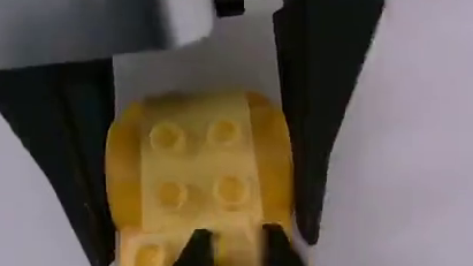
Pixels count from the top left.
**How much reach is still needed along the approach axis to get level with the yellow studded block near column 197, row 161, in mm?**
Still 23 millimeters.

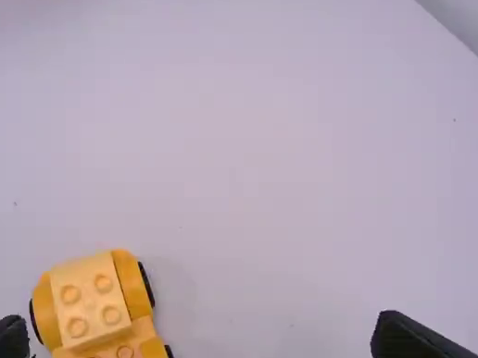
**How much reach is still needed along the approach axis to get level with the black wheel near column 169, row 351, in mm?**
Still 60 millimeters.

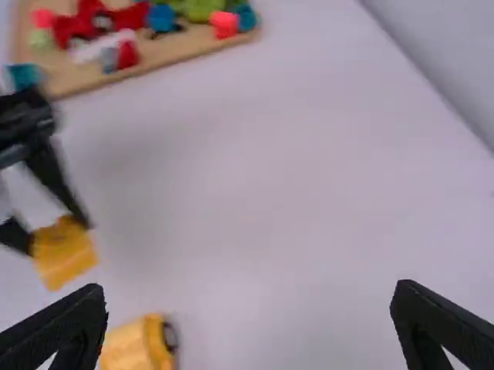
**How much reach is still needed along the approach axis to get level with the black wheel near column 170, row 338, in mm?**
Still 112 millimeters.

